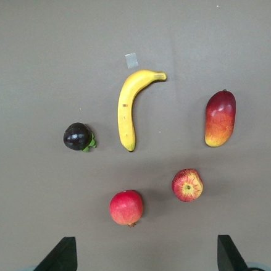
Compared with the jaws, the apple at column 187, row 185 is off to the right.
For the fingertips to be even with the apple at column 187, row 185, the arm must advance 35 cm.
